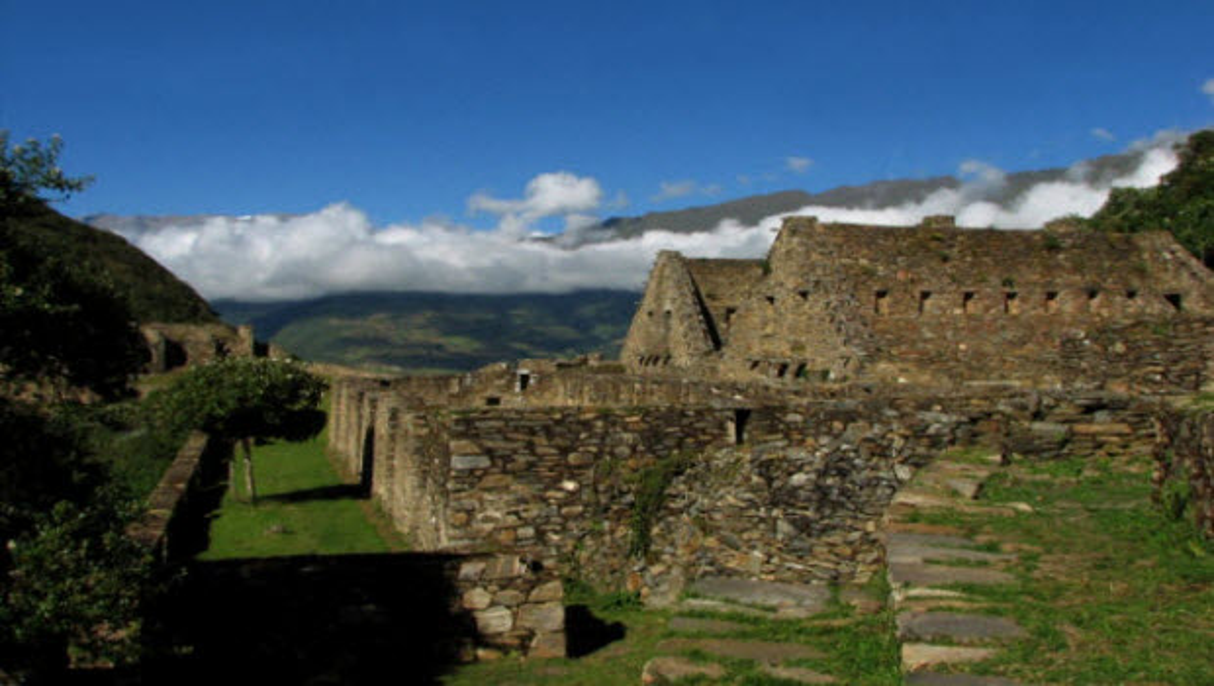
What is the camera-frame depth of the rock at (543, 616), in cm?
809.4
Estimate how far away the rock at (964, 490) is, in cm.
868.8
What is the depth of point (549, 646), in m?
8.06
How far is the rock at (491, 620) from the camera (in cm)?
807.8
